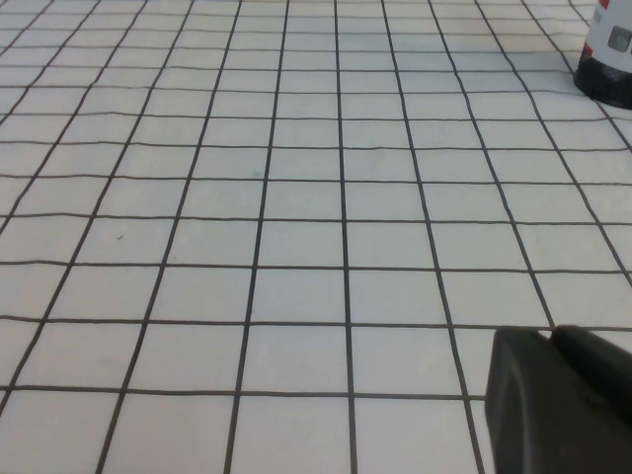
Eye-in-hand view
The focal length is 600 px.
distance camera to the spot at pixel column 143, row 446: 24.7 cm
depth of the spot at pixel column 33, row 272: 32.6 cm
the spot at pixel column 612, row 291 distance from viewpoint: 30.9 cm
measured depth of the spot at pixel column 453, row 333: 28.9 cm
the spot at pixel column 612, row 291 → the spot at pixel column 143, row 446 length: 23.9 cm
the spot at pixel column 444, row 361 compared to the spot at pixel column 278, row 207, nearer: The spot at pixel column 444, row 361
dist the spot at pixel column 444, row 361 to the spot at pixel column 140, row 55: 39.9 cm
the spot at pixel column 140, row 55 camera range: 53.3 cm
